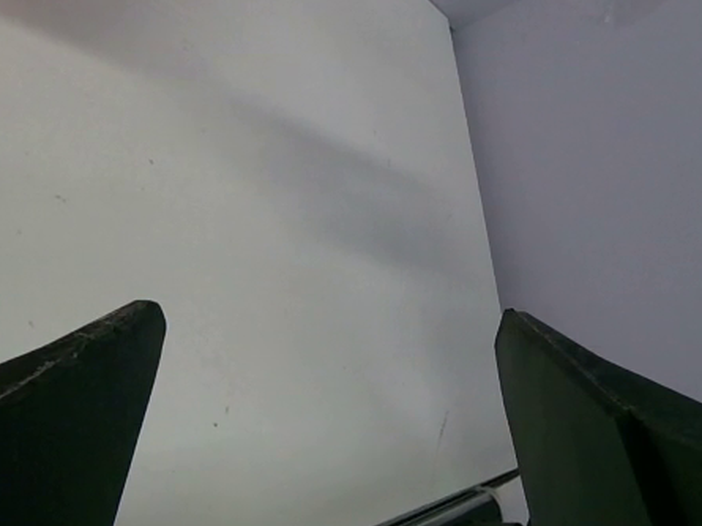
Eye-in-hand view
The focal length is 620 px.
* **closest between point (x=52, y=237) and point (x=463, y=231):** point (x=52, y=237)
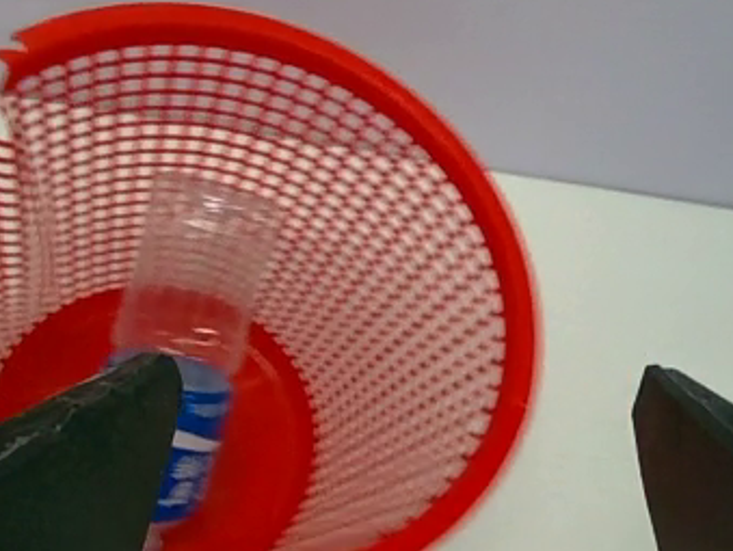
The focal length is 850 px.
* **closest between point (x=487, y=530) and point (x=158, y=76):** point (x=158, y=76)
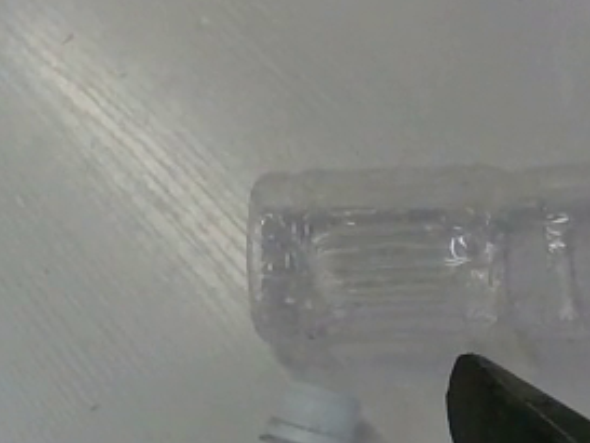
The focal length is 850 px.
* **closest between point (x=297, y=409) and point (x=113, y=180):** point (x=297, y=409)
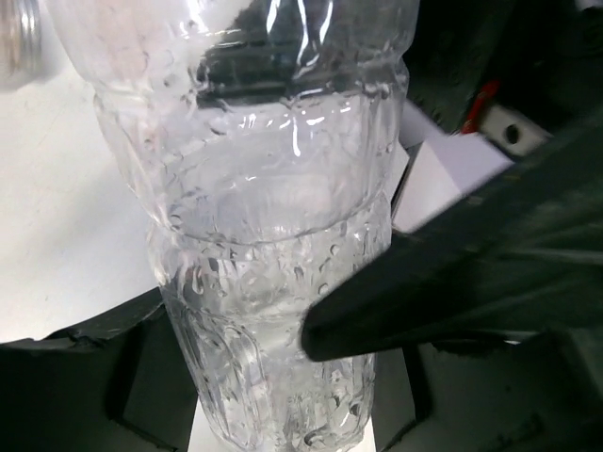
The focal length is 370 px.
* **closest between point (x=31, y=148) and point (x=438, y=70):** point (x=438, y=70)
